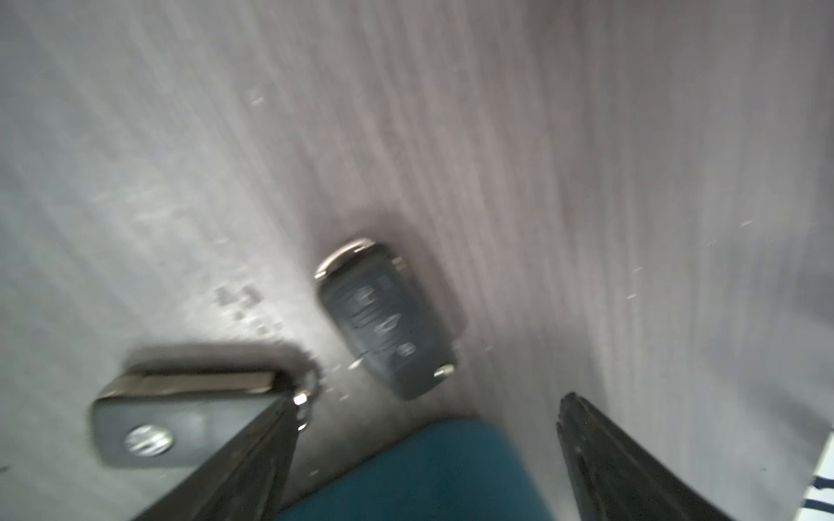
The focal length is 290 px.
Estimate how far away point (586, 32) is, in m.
0.10
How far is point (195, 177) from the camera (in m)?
0.09
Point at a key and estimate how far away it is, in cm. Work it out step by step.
Position in the image: (388, 315)
Endpoints: (340, 247), (431, 389)
Size in the image = √((431 - 340)² + (389 - 247)²) = 169 px
Physical size ≈ 6.7 cm
Depth = focal length · physical size / size in the image = 290 · 6.7 / 169 = 11.5 cm
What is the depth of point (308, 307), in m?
0.12
